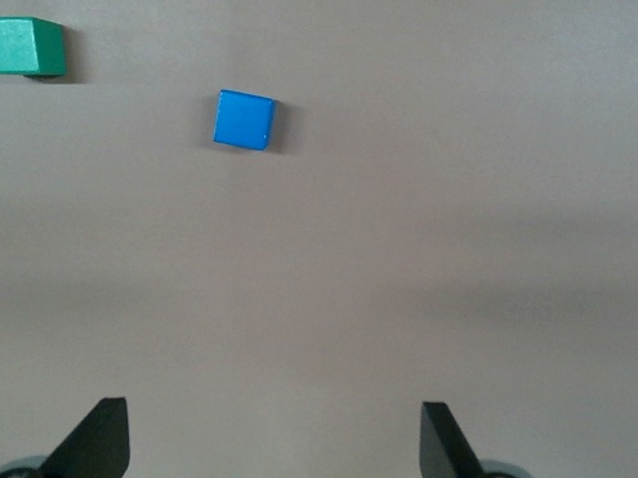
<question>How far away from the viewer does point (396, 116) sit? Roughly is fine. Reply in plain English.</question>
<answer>About 0.51 meters from the camera.</answer>
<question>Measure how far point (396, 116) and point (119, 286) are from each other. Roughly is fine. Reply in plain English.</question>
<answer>Close to 0.36 meters.</answer>
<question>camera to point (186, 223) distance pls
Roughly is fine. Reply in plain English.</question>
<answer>It's roughly 0.54 meters from the lens.</answer>
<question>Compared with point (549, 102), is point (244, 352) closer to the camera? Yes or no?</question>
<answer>No.</answer>
